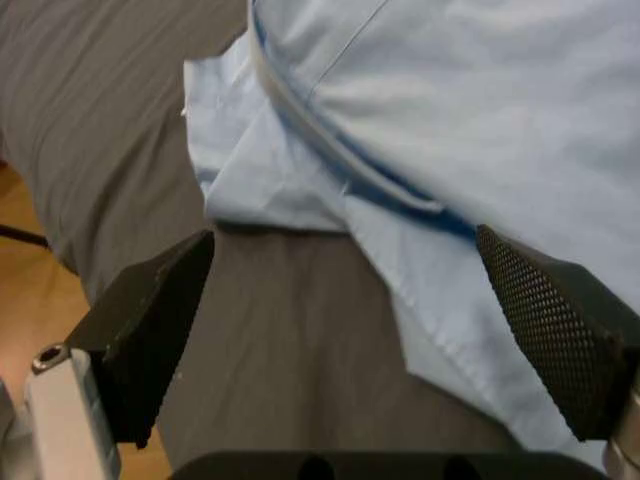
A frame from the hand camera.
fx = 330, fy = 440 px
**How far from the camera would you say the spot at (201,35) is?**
Looks like 35.9 cm.

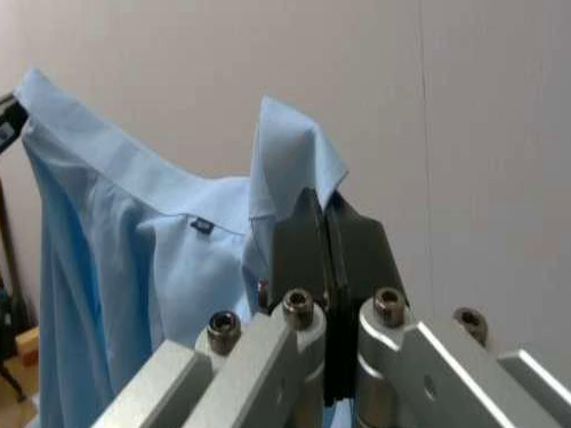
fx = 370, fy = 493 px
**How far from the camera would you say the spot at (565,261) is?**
Looks like 52.9 cm.

